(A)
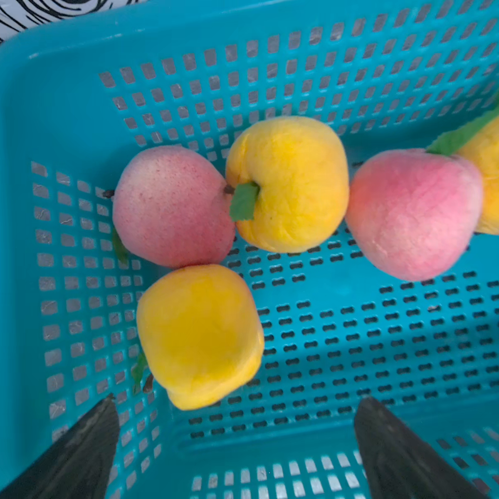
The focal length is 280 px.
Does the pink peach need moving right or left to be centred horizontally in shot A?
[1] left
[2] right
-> 1
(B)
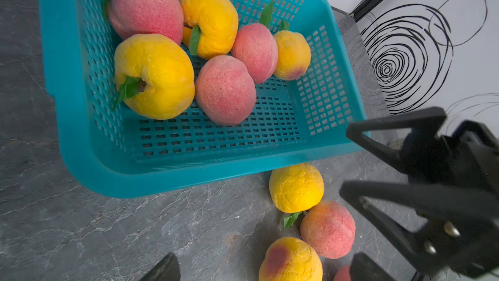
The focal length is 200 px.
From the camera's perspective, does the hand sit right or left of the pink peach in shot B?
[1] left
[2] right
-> 2
